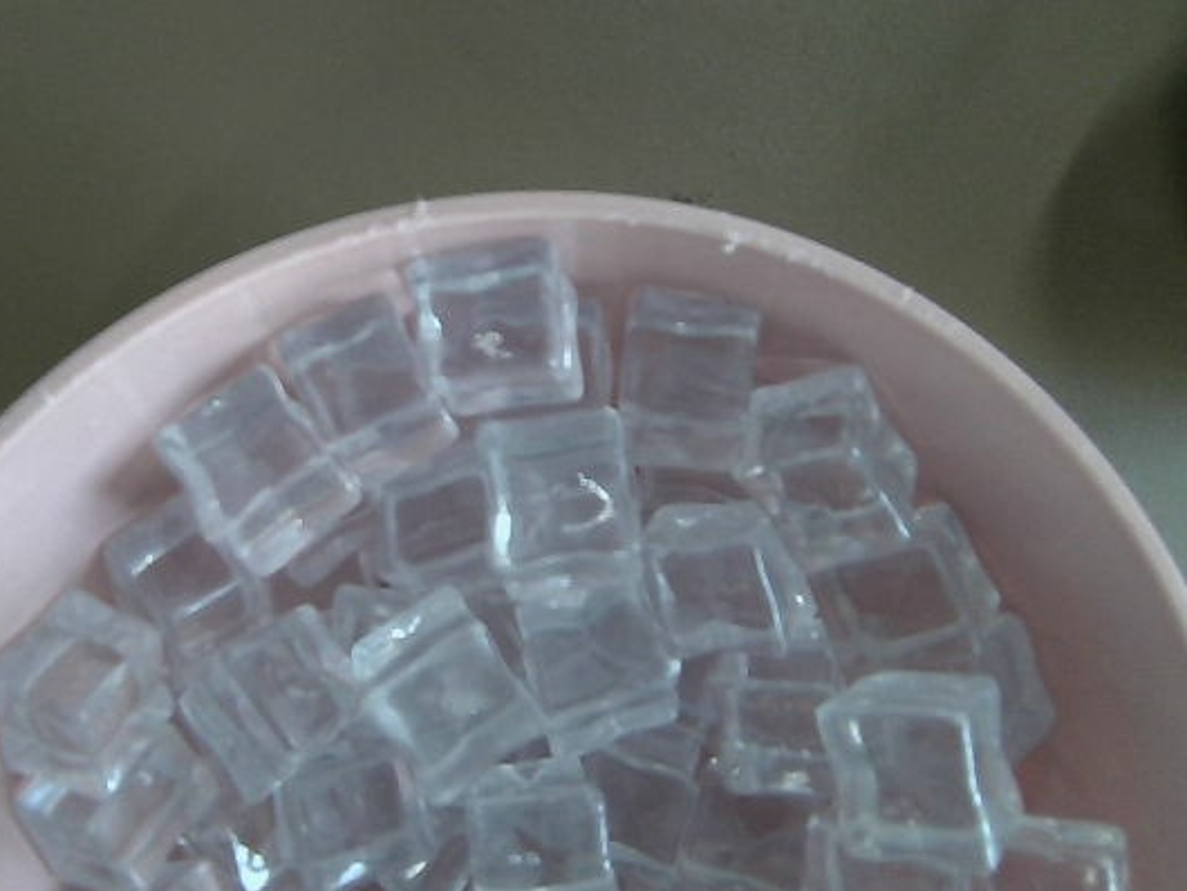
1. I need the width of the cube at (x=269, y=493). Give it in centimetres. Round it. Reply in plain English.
Width-wise, the cube at (x=269, y=493) comes in at 2 centimetres.
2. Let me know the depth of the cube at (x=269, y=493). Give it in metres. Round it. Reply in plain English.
Measured from the camera, the cube at (x=269, y=493) is 0.16 metres away.
